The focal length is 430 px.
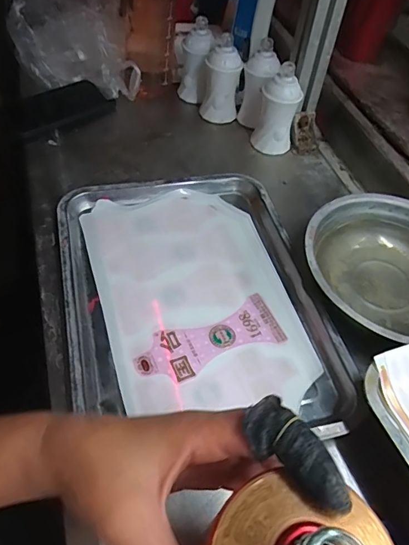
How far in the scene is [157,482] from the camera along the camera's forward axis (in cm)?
20.3

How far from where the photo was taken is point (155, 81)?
711mm

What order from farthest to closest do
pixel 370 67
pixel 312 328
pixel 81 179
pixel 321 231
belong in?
pixel 370 67
pixel 81 179
pixel 321 231
pixel 312 328

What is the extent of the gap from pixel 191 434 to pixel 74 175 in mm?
449

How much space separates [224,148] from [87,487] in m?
0.525

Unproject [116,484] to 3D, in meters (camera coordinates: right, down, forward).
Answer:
(-0.041, 0.098, 0.200)

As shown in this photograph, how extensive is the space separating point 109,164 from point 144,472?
0.472m

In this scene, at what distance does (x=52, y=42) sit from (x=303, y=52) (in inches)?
15.16

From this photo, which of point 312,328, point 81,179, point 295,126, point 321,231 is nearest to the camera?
point 312,328

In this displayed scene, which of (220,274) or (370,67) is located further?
(370,67)

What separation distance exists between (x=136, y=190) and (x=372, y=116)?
0.406 metres

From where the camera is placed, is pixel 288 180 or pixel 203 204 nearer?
pixel 203 204

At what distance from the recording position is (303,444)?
0.623 feet

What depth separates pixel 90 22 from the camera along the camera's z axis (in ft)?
2.038

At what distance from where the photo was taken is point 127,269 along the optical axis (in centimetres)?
48.4

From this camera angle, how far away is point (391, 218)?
52.1 centimetres

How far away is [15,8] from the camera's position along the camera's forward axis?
63.2cm

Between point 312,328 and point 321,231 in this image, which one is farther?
point 321,231

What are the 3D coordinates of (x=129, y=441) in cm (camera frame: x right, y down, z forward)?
(-3.7, 8.5, 21.6)

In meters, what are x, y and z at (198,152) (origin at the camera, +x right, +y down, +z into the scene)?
(-0.008, -0.174, 0.628)

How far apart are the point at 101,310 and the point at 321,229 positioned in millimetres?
265

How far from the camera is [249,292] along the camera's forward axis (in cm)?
47.0

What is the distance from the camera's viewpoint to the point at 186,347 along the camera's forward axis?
42.8cm
